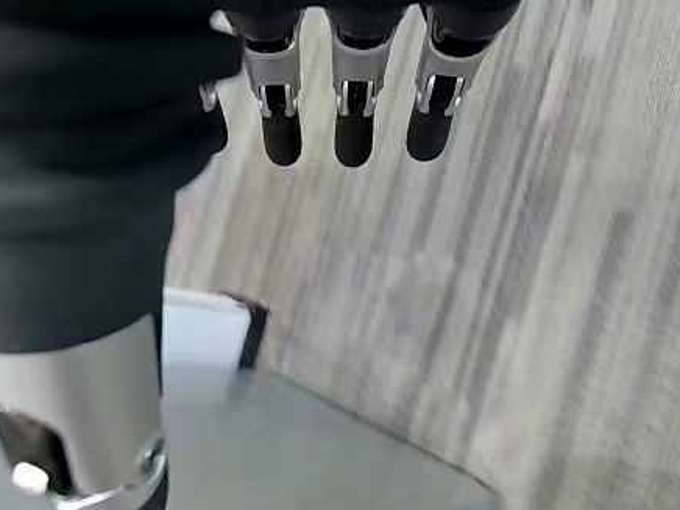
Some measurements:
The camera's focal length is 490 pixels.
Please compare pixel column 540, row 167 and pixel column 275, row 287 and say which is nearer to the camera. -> pixel column 540, row 167
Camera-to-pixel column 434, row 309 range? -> about 75.3cm
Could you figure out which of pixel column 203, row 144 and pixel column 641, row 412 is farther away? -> pixel column 641, row 412
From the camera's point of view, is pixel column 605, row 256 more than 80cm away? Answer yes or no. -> no
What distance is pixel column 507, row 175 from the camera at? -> about 72.8cm
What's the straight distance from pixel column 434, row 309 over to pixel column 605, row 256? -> about 23.8cm
